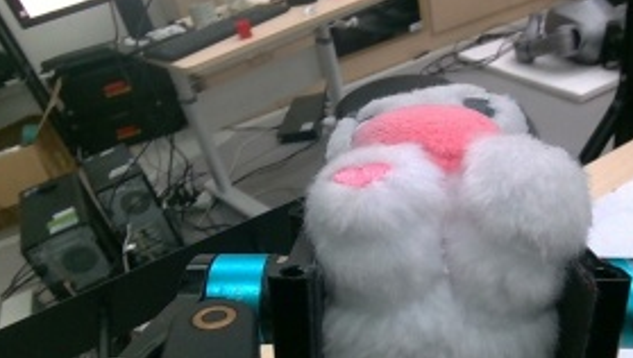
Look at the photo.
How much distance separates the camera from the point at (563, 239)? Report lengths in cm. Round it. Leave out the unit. 7
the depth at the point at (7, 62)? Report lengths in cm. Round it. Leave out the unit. 243
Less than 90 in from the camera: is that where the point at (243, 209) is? yes
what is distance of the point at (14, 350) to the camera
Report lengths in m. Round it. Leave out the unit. 0.20
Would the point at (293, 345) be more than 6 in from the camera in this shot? no
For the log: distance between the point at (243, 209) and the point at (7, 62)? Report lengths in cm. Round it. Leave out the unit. 144
